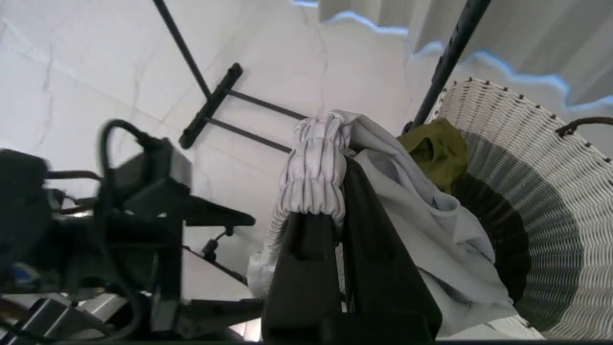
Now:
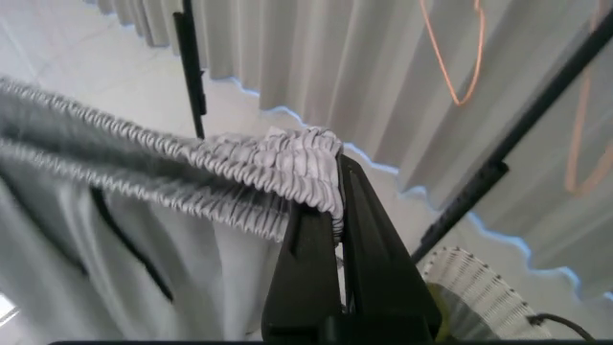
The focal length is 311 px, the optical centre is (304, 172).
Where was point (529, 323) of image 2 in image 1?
[559, 136]
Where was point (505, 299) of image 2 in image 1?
[530, 119]
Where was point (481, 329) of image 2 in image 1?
[506, 160]
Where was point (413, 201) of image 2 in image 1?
[428, 60]
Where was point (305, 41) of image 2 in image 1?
out of view
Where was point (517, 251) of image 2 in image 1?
[553, 90]
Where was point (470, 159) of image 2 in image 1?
out of view
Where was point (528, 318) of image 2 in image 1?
[557, 132]
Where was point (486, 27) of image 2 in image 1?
out of view
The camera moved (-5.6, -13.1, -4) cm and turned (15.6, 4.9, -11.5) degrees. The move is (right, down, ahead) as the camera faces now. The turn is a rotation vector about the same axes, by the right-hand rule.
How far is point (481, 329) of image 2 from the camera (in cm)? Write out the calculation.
Match in image 1: (506, 160)
Lens distortion: small
With the camera's turn undone = (506, 160) rotated by (-15.6, -4.9, 11.5) degrees = (468, 282)
Shift in y = 282 - 329 = -47 px
Pixels from centre = 282 - 172 = 110 px
Depth = (focal length · move down - pixels from centre · move ahead) / shift = (311 · (-13.1) - 110 · (-4)) / (-47) = (-4074.1 - (-440)) / (-47) = -3634.1 / (-47) = 77.3 cm
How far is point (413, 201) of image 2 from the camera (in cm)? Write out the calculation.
Match in image 1: (428, 60)
Lens distortion: small
With the camera's turn undone = (428, 60) rotated by (-15.6, -4.9, 11.5) degrees = (403, 172)
Shift in y = 172 - 201 = -29 px
Pixels from centre = 172 - 172 = 0 px
Depth = (focal length · move down - pixels from centre · move ahead) / shift = (311 · (-13.1) - 0 · (-4)) / (-29) = (-4074.1 - 0) / (-29) = -4074.1 / (-29) = 140.5 cm
